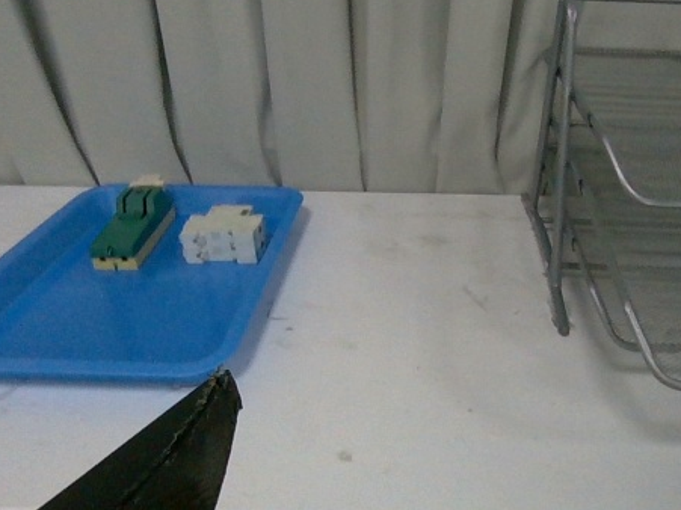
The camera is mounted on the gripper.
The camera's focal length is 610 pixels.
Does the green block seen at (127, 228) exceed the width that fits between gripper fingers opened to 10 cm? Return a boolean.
false
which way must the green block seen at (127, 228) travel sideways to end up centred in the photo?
right
